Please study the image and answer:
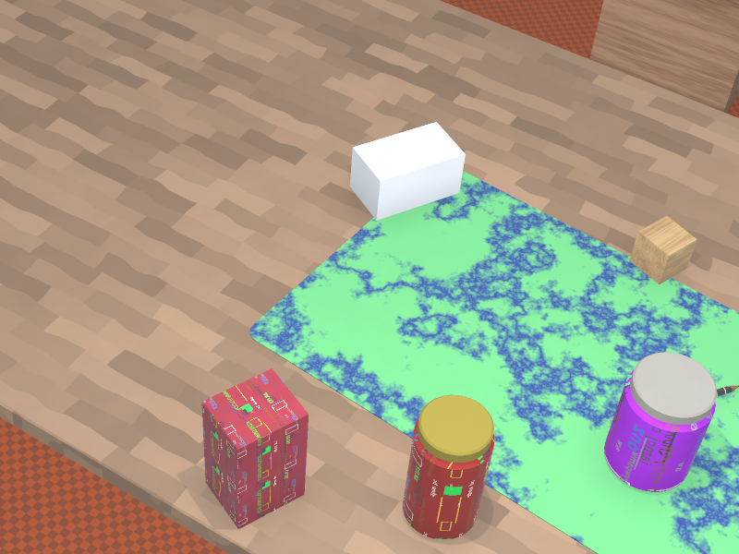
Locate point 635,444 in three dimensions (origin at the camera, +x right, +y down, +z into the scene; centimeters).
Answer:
(26.1, 16.5, 121.3)

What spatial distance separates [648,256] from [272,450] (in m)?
0.561

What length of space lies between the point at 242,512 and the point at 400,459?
0.181 m

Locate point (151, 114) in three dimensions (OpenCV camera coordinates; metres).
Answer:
(-0.288, -0.214, 1.625)

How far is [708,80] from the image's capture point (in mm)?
2914

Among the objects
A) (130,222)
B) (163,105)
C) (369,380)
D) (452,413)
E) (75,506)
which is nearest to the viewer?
(452,413)

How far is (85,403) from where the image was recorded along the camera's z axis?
128.8cm

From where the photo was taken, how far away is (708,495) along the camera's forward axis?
4.131 feet

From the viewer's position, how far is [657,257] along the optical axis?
1449 mm

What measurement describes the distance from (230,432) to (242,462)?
0.030 metres

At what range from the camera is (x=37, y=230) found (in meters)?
1.461

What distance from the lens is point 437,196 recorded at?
153.8cm

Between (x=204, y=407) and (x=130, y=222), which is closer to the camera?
(x=204, y=407)

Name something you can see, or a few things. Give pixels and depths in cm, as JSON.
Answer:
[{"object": "box", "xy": [406, 170], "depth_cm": 148.0}, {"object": "jar", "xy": [660, 421], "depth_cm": 118.0}]

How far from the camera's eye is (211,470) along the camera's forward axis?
47.09 inches

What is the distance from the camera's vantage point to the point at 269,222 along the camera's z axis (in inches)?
58.93

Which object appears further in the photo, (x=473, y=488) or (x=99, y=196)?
(x=99, y=196)

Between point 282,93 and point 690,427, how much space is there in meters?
0.762
